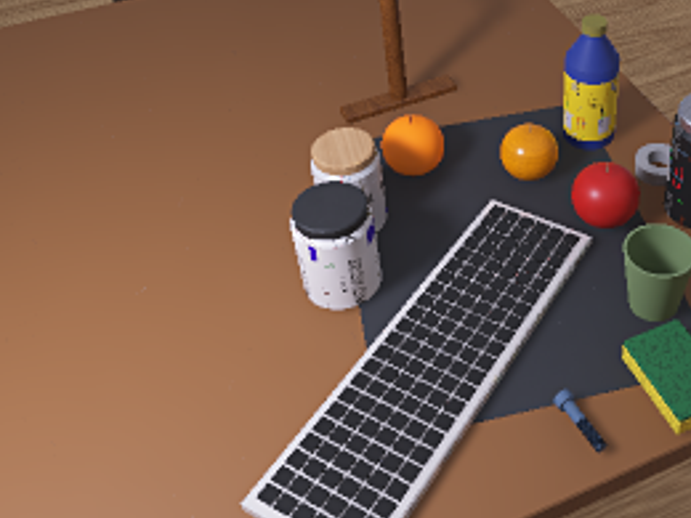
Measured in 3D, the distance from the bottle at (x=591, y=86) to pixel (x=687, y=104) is 0.15 meters.
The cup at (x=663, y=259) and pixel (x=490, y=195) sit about 0.24 meters from each other.
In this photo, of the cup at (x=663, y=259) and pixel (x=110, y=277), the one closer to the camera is the cup at (x=663, y=259).
